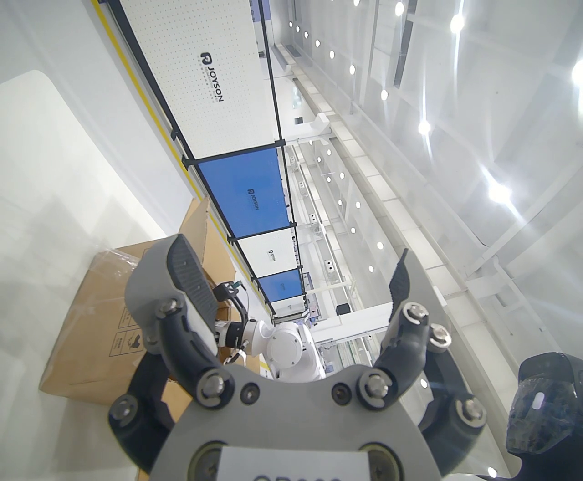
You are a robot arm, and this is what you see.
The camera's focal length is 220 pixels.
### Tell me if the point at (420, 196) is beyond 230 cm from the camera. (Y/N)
Y

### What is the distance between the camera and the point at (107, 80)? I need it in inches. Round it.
Looks like 54 in.

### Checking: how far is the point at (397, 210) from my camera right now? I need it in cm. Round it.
Its depth is about 571 cm.

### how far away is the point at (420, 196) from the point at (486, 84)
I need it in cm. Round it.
Somewhere around 245 cm.

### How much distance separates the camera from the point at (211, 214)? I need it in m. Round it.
I'd estimate 2.88 m.

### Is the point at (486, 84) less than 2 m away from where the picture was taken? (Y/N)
N

